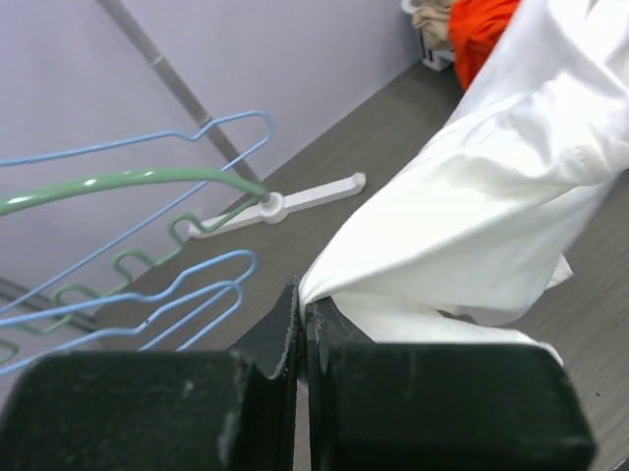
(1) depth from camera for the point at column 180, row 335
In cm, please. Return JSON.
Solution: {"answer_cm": 69.2}
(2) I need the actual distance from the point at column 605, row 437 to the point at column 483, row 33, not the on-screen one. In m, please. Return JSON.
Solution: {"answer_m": 0.540}
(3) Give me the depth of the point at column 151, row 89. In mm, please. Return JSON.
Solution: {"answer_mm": 602}
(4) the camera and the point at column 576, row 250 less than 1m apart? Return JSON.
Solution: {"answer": true}
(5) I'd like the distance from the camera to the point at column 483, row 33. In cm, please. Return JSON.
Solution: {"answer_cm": 55.7}
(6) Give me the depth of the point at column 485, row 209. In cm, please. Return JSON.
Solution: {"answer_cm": 17.1}
